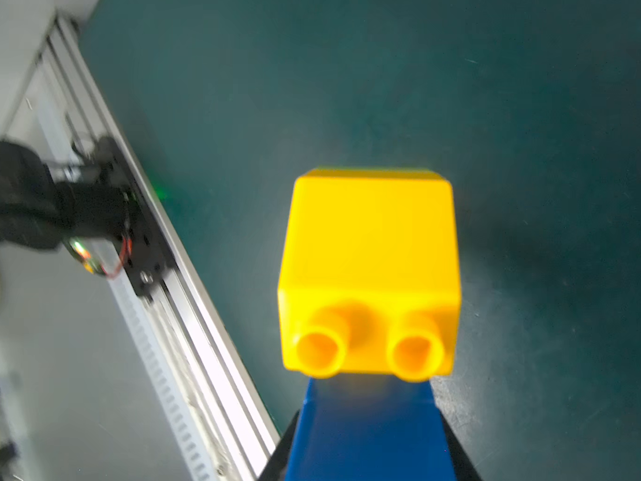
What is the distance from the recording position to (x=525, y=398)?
20.1 centimetres

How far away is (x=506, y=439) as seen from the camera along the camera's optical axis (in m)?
0.206

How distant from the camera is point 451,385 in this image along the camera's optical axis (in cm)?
22.6

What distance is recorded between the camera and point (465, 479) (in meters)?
0.065

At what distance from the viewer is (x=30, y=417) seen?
0.574m

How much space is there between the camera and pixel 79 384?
49.7cm

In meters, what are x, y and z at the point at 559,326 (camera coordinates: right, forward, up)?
(0.161, 0.193, -0.054)

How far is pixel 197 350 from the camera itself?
35.8 centimetres

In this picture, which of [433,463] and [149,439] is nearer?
[433,463]

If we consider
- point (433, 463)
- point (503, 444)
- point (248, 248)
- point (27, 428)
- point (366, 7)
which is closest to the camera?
point (433, 463)

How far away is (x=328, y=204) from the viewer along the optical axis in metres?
0.084

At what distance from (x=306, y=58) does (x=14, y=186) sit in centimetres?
26.7

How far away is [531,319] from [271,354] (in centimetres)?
22.6

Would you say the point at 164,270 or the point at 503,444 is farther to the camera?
the point at 164,270

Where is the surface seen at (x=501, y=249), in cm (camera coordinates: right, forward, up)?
(13.0, 21.2, -0.6)

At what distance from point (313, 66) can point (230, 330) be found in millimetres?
253

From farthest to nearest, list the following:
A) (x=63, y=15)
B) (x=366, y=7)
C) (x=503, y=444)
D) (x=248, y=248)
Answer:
1. (x=63, y=15)
2. (x=248, y=248)
3. (x=366, y=7)
4. (x=503, y=444)

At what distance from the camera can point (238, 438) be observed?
32.9 cm

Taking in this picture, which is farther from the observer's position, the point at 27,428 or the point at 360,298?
the point at 27,428

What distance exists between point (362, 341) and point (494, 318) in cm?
18.3

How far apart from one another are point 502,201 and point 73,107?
58.2cm

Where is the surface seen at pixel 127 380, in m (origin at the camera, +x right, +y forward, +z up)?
(-0.247, 0.434, -0.170)

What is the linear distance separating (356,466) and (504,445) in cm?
21.3
